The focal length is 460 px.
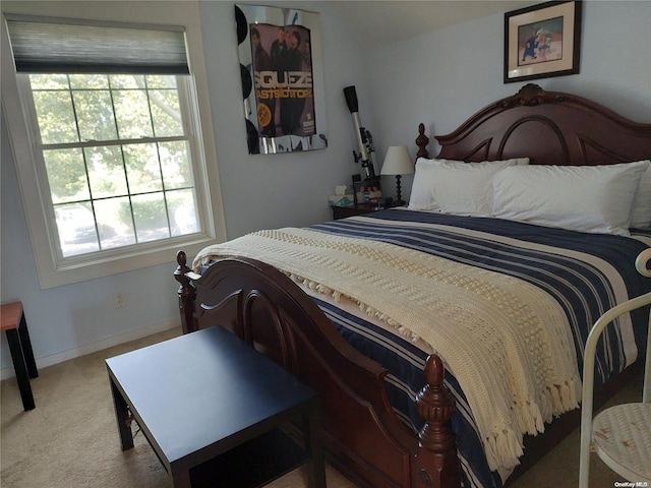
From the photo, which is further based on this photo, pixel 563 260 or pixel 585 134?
pixel 585 134

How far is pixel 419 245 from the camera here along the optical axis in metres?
2.15

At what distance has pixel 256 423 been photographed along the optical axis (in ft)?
4.32

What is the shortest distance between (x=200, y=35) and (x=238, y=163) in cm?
89

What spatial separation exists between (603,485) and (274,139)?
113 inches

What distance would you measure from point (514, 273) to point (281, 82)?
2.48 meters

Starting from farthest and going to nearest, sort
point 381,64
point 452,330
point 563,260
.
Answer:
point 381,64, point 563,260, point 452,330

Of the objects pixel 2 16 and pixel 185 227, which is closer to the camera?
pixel 2 16

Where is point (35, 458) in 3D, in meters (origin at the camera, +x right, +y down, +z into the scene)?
(-1.27, 0.94, 1.99)

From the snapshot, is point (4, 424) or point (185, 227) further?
point (185, 227)

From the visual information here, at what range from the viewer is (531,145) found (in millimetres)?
2902

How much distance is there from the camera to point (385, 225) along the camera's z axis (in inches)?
106

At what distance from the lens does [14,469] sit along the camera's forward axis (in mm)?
1928

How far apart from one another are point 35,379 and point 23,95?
5.41ft

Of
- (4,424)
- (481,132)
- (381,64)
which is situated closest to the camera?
(4,424)

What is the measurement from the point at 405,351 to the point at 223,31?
276cm

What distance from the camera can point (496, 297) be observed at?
1.48 metres

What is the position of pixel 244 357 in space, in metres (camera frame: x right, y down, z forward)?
(-0.30, 0.43, 1.72)

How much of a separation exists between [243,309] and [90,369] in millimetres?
1404

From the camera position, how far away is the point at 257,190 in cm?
354

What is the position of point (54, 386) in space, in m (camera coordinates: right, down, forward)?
(-1.53, 0.81, 2.57)

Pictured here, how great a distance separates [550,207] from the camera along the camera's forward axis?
7.85ft

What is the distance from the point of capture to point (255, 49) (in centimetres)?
334
